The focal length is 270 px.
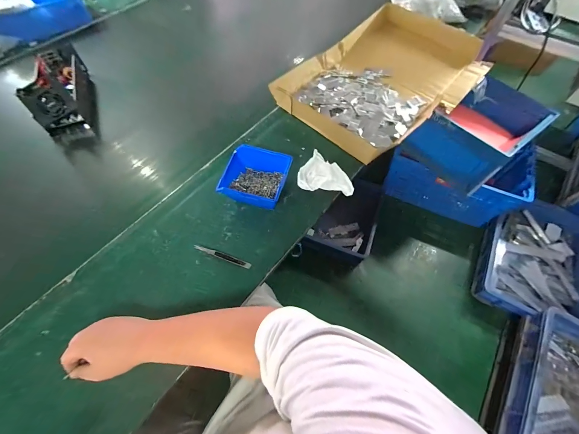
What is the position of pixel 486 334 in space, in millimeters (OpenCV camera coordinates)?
(811, 487, 1095)

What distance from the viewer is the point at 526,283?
1.188 m

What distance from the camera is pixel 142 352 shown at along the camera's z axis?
40.5 centimetres

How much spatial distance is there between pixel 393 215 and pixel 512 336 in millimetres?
654

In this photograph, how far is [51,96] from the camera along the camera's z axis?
0.640 meters

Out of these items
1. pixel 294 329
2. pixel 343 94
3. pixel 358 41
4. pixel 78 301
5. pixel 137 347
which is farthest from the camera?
pixel 358 41

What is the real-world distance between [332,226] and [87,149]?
1.054 meters

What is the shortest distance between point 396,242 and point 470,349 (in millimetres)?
524

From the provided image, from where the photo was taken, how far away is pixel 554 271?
1.223m

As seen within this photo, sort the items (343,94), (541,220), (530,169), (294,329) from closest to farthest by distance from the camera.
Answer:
(294,329), (343,94), (530,169), (541,220)

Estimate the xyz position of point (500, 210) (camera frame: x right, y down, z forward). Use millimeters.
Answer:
(1063, -33, 1338)

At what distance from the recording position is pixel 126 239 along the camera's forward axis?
0.527 m

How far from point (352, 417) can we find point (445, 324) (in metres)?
1.217

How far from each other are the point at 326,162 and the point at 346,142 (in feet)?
0.255

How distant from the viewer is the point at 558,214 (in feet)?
4.593

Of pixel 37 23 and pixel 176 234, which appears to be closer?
pixel 176 234

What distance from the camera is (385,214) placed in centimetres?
130.9

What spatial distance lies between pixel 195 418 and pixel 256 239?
0.452 m

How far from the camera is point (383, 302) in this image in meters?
1.269

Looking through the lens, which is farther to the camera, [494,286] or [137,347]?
[494,286]

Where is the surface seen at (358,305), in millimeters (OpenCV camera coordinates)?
(332, 424, 1270)

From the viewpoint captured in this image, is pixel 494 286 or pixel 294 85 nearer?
pixel 294 85

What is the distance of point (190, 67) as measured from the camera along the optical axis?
89.6cm
